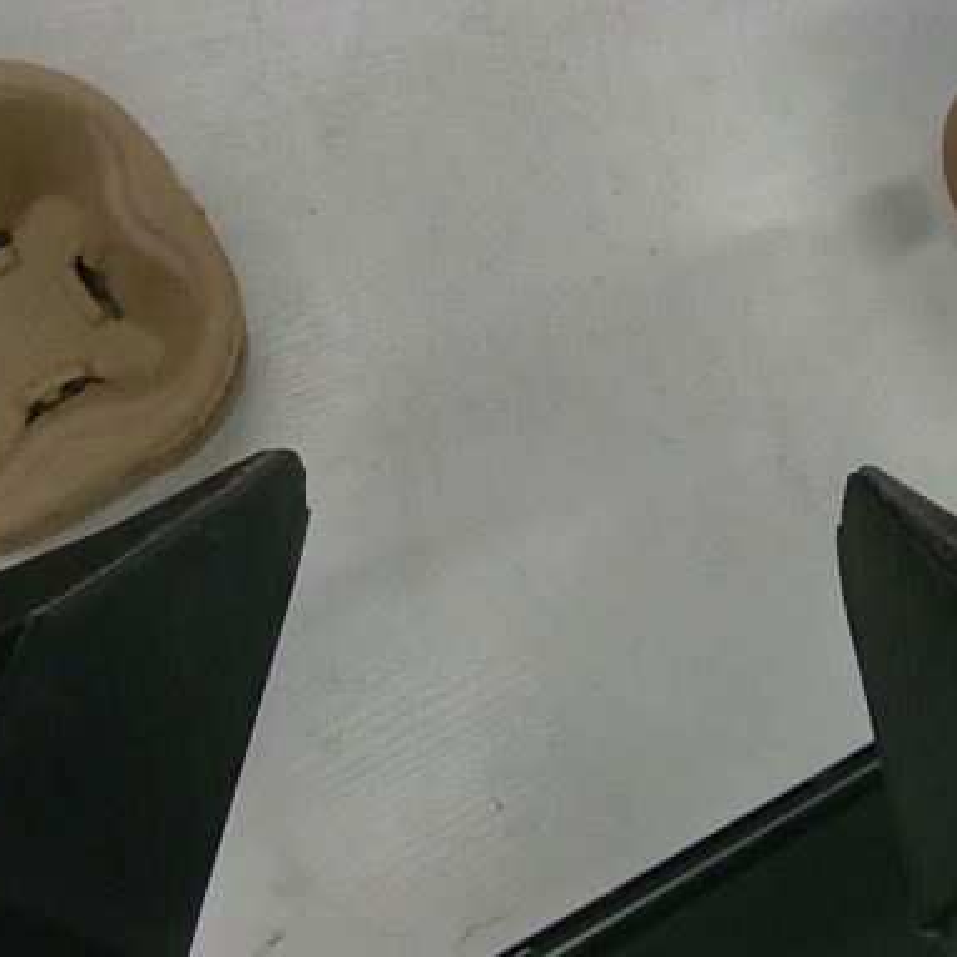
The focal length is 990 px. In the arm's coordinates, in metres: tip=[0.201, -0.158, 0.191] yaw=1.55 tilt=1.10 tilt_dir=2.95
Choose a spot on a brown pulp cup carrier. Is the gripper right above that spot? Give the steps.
Brown pulp cup carrier: at (23, 324)
Going straight down, the gripper lands at: (414, 517)
Gap right in the picture ~ -0.111 m
Gap up in the picture ~ 0.048 m
Picture right, in the arm's axes = (cos(yaw), sin(yaw)) = (cos(1.55), sin(1.55)) = (0.021, 1.000)
Picture up, in the arm's axes = (-sin(yaw), cos(yaw)) = (-1.000, 0.021)
Move = gap right * picture right + gap up * picture up = -0.111 * (0.021, 1.000) + 0.048 * (-1.000, 0.021) = (-0.050, -0.110) m
Goal = tip + move = (0.201, -0.158) + (-0.050, -0.110) = (0.151, -0.268) m
Length of the move = sqrt((-0.050)**2 + (-0.110)**2) = 0.121 m
Lined up (within 0.02 m)? 0.121 >= 0.02, so no
